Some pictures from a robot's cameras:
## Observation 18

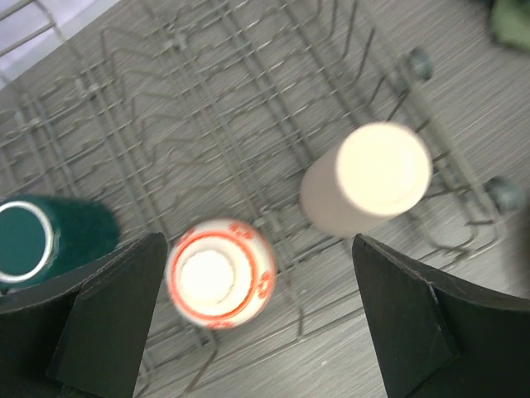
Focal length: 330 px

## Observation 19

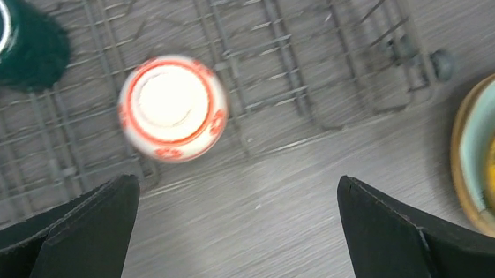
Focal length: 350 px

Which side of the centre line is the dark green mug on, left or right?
left
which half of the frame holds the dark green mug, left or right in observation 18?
left
